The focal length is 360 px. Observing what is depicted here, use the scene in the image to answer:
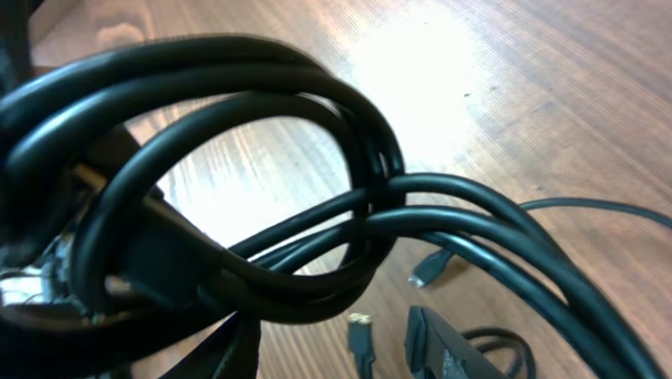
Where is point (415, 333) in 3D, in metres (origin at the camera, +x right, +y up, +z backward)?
(0.020, -0.036, -0.090)

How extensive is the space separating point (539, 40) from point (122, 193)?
328mm

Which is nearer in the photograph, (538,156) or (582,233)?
(582,233)

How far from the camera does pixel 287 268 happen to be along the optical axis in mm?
95

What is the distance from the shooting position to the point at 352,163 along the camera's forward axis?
10.0cm

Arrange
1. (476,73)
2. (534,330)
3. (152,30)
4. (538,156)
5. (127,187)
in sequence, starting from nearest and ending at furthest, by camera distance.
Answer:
(127,187) → (534,330) → (538,156) → (476,73) → (152,30)

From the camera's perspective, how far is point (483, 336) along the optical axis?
247 millimetres

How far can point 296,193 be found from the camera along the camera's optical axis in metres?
0.337

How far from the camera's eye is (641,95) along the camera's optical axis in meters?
0.251

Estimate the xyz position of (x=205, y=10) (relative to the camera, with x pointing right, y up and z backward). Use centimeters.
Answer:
(-17.0, 23.3, -46.6)

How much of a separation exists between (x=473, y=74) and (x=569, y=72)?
71 millimetres

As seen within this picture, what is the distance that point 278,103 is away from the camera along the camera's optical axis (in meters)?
0.078

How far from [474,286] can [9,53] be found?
268 millimetres

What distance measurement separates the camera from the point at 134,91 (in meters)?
0.061

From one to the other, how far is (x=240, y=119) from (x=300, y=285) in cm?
4.3

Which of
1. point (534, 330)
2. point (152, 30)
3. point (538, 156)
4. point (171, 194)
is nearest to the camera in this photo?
point (534, 330)

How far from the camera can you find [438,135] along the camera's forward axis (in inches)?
11.78

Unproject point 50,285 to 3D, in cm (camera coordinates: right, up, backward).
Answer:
(-30.1, -10.1, -37.6)

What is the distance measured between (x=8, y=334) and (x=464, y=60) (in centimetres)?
32.9

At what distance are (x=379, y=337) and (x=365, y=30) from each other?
0.285 metres

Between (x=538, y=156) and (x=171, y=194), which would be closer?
(x=538, y=156)

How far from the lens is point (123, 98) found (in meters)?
0.061
